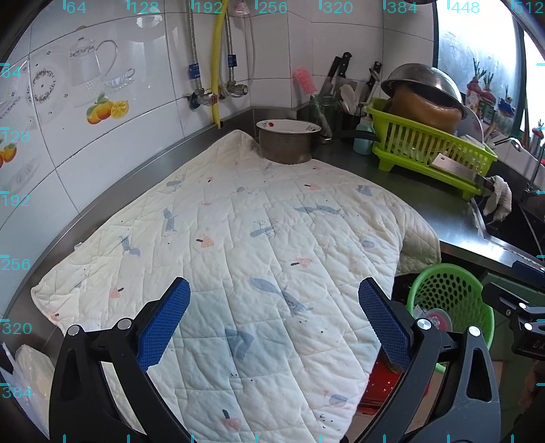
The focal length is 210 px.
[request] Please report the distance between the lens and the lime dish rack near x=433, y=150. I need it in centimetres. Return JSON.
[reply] {"answer_cm": 42}
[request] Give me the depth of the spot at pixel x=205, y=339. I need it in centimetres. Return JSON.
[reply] {"answer_cm": 24}
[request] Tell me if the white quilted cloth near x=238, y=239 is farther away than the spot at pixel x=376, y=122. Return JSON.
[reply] {"answer": false}
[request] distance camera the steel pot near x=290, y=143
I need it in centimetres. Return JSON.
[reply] {"answer_cm": 52}
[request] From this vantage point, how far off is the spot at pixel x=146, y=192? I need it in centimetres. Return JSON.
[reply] {"answer_cm": 40}
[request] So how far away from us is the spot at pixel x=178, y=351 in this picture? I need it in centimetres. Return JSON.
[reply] {"answer_cm": 22}
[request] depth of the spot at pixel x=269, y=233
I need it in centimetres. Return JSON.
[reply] {"answer_cm": 38}
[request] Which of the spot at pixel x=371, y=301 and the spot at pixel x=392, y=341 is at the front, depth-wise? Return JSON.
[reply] {"answer": "spot at pixel x=392, y=341"}
